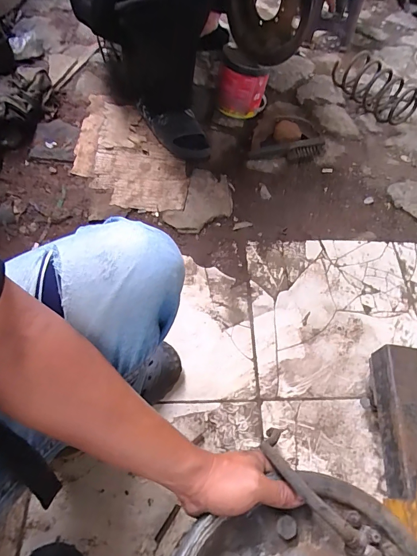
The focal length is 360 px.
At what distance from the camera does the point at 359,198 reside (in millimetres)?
1027

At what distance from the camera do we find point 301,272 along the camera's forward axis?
895 mm

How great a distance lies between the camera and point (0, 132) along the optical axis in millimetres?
906

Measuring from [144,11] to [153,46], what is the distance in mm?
92

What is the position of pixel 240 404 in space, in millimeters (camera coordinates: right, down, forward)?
(64, 251, 718)

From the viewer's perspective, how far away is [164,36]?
76.8 centimetres

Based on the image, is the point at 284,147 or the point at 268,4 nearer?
the point at 284,147

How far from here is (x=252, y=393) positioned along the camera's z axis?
0.73m

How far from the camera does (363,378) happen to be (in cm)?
75.9

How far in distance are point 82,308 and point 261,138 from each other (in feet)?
3.01

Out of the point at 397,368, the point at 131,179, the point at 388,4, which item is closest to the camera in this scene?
the point at 397,368

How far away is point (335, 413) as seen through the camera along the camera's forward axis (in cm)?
71.6

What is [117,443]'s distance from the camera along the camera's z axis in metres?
0.33

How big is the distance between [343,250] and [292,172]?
0.29 m

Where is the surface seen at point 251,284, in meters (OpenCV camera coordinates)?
(0.103, 0.016, 0.859)

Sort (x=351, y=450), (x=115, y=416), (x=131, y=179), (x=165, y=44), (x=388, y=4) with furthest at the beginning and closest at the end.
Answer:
1. (x=388, y=4)
2. (x=131, y=179)
3. (x=165, y=44)
4. (x=351, y=450)
5. (x=115, y=416)

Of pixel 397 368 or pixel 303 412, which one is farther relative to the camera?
pixel 303 412

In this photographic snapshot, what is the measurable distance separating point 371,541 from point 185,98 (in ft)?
3.07

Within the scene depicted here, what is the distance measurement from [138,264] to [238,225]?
0.64 meters

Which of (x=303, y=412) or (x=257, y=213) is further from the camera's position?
(x=257, y=213)

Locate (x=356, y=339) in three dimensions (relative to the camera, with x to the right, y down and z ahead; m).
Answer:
(0.334, 0.140, 0.806)

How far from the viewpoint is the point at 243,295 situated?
2.757ft

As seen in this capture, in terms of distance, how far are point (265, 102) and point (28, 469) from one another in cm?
117.6
